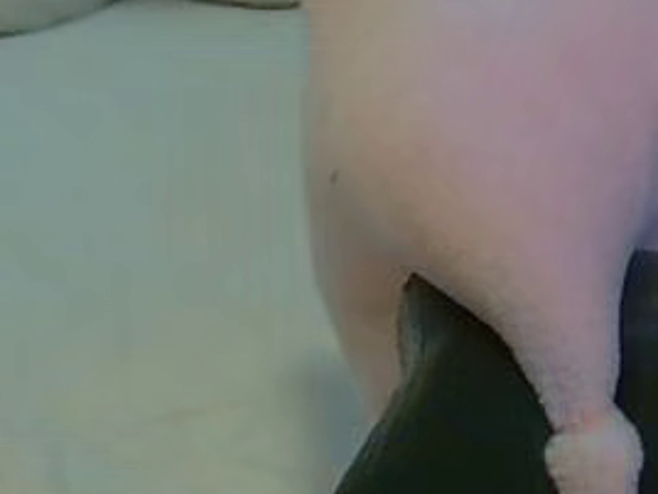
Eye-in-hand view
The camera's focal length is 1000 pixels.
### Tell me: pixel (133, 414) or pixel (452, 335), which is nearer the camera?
pixel (452, 335)

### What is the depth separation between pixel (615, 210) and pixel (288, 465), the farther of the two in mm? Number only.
371

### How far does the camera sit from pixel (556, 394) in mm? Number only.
65

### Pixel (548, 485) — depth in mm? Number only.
62

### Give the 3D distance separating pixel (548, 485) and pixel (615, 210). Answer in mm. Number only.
24

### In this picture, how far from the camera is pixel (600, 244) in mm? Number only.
72

